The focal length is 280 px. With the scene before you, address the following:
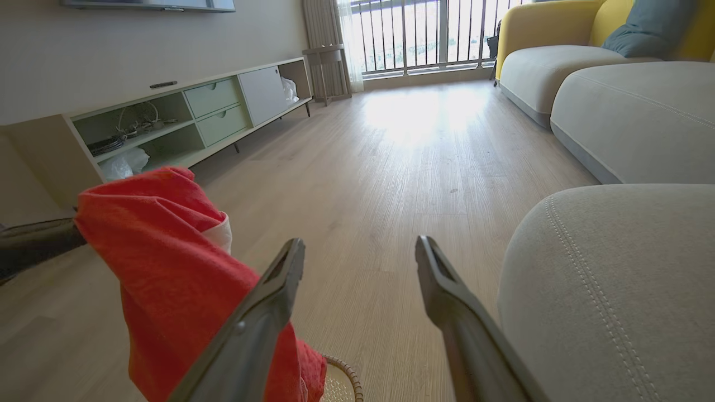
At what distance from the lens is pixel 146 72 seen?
1.474m

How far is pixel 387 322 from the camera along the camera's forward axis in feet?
2.101

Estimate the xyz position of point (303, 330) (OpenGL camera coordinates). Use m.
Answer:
(-0.126, -0.305, -0.653)

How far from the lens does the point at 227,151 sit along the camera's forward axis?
2027 mm

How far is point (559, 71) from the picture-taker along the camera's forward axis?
1337mm

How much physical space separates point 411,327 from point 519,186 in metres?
0.748

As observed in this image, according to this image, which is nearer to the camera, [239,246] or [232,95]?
[239,246]

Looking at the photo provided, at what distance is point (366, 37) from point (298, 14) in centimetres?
84.1

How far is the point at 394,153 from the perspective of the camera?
5.030 feet

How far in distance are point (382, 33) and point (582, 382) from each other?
380.2 centimetres

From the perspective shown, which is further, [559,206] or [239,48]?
[239,48]

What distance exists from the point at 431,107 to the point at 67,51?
221.1 centimetres

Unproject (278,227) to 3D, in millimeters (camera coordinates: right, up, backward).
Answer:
(-296, -99, -1053)

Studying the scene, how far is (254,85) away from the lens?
70.51 inches

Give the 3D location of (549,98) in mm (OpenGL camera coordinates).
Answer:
(998, 535, -1416)

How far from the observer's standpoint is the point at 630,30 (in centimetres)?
134.1

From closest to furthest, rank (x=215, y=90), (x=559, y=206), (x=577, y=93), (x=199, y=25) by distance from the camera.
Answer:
(x=559, y=206)
(x=577, y=93)
(x=215, y=90)
(x=199, y=25)

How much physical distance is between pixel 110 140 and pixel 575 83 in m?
1.958

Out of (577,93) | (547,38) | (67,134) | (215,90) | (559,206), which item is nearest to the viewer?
(559,206)

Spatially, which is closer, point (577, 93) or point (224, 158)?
point (577, 93)

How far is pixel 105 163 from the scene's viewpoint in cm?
106.5

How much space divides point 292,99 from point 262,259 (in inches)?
69.36

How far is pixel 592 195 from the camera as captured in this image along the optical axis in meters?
0.352
